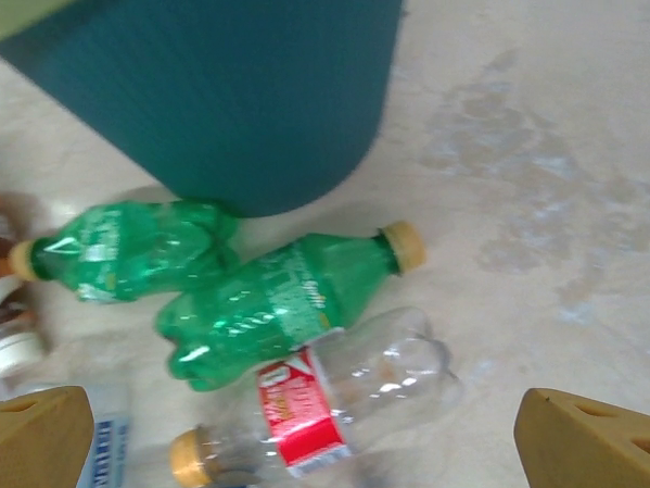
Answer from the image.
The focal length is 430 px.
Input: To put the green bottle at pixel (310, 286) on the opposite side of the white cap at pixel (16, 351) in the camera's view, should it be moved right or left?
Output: Left.
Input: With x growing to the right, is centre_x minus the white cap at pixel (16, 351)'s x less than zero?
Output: No.
